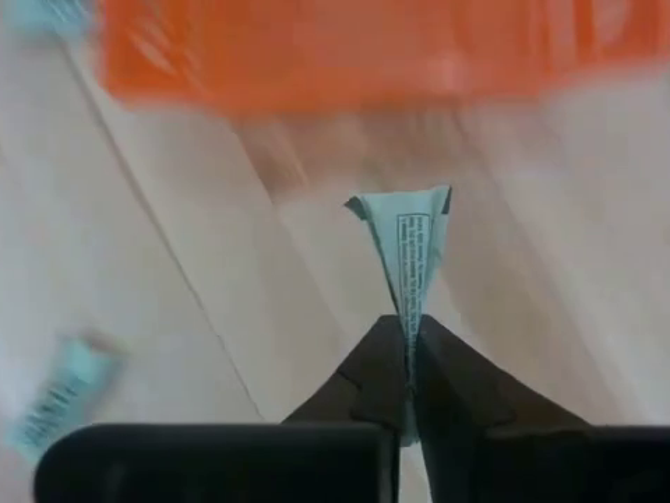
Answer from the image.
Question: Give the depth of the spot at (249, 211) relative to the camera.
Answer: 0.182m

Question: camera to the spot at (24, 470) distance pls
Answer: 0.190m

Question: How far does the camera sit from the spot at (609, 320)?
Answer: 0.168m

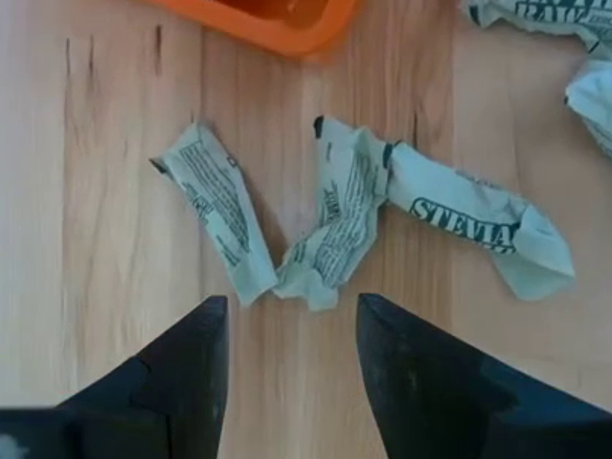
Question: Give the depth of the spot at (40, 170) relative to the camera.
Answer: 0.172m

Question: camera to the spot at (179, 117) distance pls
Answer: 0.161m

Question: How far does the camera sit from the spot at (415, 73)?
Answer: 0.147m

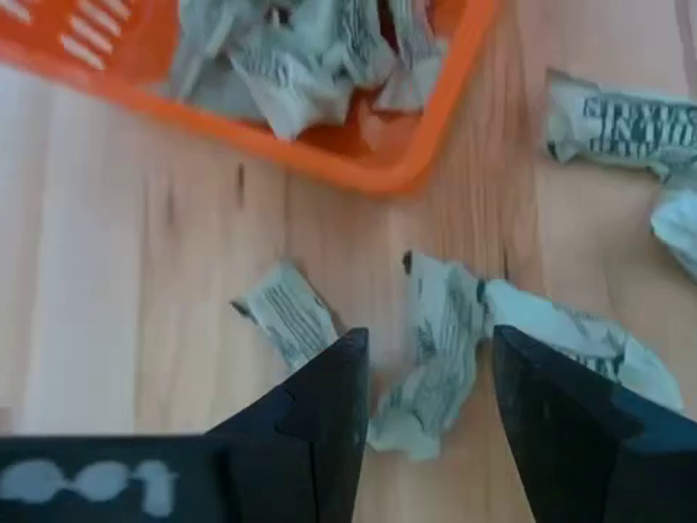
Question: Give the depth of the spot at (254, 121) relative to the camera.
Answer: 0.152m

Question: camera to the spot at (426, 490) distance pls
Answer: 0.127m

Question: How far does the camera sit from the spot at (237, 407)?
Answer: 0.148m

